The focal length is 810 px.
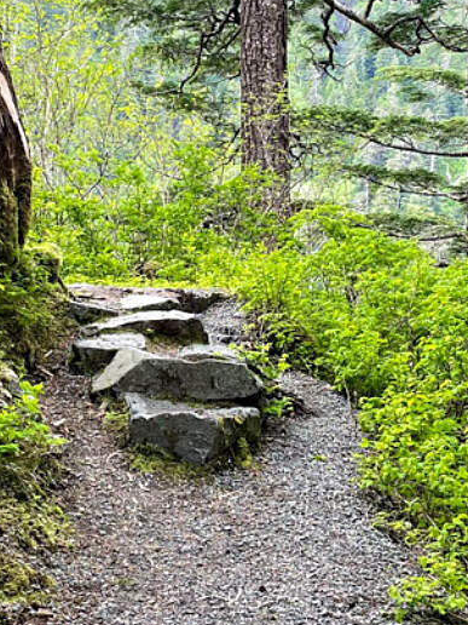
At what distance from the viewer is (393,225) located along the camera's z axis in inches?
594

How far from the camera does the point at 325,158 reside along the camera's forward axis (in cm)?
1175

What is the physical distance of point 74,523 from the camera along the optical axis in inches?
167

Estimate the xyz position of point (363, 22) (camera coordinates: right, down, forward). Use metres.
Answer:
(1.64, -3.70, 10.13)

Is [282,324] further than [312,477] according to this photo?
Yes

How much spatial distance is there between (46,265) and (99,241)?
7.69ft

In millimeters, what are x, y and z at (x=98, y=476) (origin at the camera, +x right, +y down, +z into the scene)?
(-788, 937, 4747)

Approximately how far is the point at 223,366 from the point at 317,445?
32.0 inches

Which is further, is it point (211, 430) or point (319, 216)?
point (319, 216)

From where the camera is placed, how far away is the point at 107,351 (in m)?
5.79

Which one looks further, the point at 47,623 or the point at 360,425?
the point at 360,425

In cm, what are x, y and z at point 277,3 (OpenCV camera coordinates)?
(50, -359, 916)

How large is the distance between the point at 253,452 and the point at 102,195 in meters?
6.04

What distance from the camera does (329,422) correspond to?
19.2 feet

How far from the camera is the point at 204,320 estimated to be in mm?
7152

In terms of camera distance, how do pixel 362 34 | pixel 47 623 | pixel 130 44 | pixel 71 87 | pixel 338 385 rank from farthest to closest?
pixel 362 34 > pixel 130 44 > pixel 71 87 > pixel 338 385 > pixel 47 623

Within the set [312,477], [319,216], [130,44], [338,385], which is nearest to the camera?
[312,477]

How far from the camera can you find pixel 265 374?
5892 mm

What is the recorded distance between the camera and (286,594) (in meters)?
3.83

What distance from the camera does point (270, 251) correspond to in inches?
311

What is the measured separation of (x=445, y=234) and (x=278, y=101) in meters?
7.40

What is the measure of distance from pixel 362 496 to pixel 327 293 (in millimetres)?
2470

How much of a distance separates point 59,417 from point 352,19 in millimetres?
6957
